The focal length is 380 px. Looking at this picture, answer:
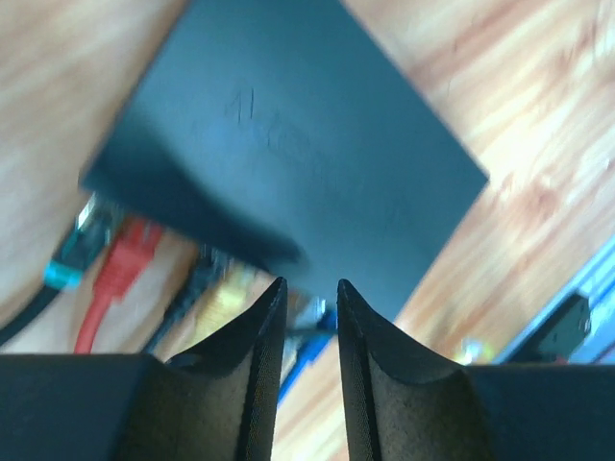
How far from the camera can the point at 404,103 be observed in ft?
0.51

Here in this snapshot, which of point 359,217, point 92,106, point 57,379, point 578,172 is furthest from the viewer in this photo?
point 578,172

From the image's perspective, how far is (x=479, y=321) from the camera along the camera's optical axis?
0.29 m

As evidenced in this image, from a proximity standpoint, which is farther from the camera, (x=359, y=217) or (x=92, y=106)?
(x=359, y=217)

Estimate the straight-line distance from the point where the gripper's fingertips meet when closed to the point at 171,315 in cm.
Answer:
5.9

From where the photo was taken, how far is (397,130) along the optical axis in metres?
0.16

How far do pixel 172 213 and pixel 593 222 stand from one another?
0.35m

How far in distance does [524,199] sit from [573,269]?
0.427 ft

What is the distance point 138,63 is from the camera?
0.417 feet

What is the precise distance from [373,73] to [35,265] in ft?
0.47

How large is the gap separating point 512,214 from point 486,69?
4.22 inches

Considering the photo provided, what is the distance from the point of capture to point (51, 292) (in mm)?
126

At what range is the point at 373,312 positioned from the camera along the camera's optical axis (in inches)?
4.08

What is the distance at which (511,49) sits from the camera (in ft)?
0.68

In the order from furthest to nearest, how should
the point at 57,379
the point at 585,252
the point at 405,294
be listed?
1. the point at 585,252
2. the point at 405,294
3. the point at 57,379

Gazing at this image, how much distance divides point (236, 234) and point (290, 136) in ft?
0.14

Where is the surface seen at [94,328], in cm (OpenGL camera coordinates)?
(-8.1, -3.5, -13.7)

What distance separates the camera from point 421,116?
0.528 ft

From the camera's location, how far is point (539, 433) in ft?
0.10

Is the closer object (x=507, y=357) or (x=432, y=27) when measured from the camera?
(x=432, y=27)

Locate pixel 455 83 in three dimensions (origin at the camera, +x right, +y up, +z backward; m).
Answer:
(0.075, 0.079, -0.196)

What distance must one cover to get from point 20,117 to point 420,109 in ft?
0.48

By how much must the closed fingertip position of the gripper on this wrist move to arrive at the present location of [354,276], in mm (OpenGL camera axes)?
(20, 0, -26)

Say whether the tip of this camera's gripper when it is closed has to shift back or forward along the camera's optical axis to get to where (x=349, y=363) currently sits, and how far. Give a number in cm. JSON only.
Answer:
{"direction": "back", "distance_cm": 5.6}

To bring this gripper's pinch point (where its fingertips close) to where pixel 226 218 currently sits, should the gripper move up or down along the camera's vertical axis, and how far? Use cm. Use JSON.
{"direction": "up", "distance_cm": 2.6}

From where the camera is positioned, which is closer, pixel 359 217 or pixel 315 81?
pixel 315 81

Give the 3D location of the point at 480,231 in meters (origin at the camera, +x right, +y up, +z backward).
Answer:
(0.113, 0.001, -0.252)
